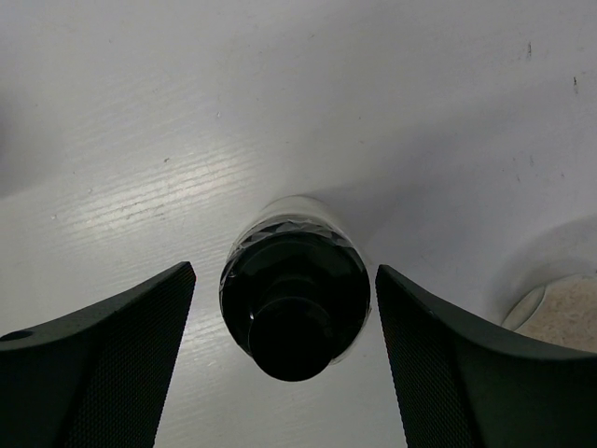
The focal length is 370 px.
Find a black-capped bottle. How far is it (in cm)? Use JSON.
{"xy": [295, 291], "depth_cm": 10.2}
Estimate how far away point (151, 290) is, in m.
0.11
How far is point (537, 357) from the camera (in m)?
0.05
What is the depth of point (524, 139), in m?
0.23
